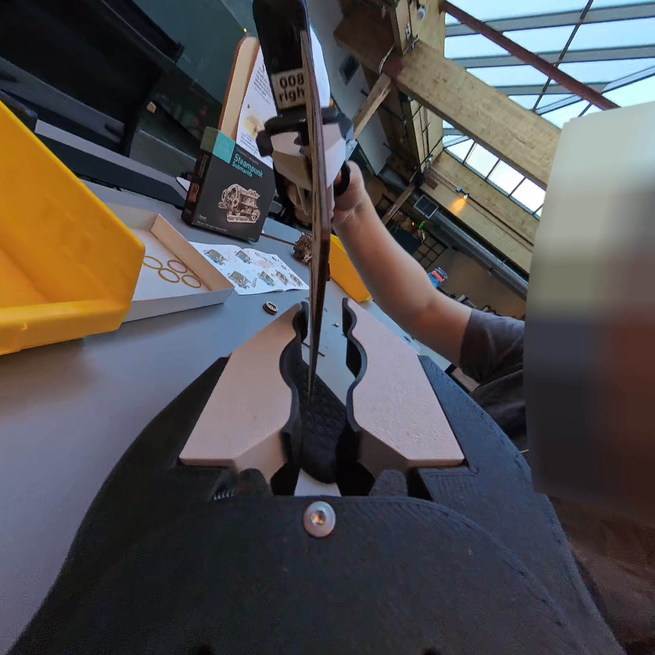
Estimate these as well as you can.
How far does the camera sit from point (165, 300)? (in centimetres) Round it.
Looks like 29 cm.
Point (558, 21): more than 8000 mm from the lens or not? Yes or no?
no
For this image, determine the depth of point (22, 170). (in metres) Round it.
Around 0.22 m.
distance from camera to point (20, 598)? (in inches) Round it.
Roughly 5 in from the viewpoint.
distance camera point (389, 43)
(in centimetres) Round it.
It's roughly 428 cm from the lens.
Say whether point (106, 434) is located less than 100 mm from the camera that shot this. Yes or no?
no
